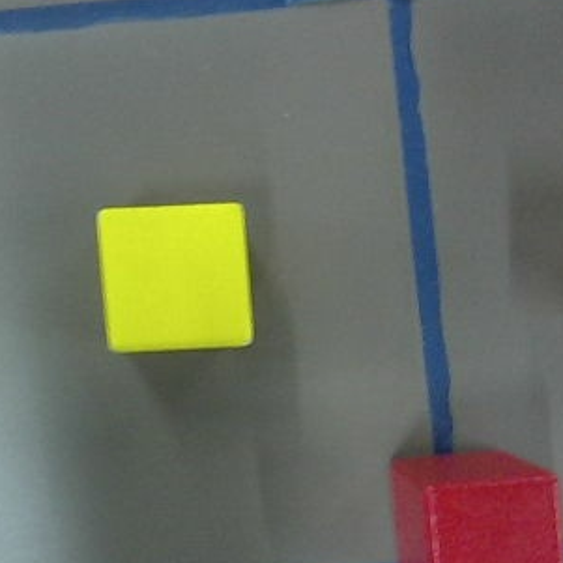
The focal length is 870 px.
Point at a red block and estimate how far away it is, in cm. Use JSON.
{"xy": [479, 517], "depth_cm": 30.8}
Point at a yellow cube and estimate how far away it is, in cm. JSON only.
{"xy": [171, 259], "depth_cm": 29.7}
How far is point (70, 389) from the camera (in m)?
0.347
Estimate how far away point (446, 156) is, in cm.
34.8
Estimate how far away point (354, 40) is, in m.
0.342
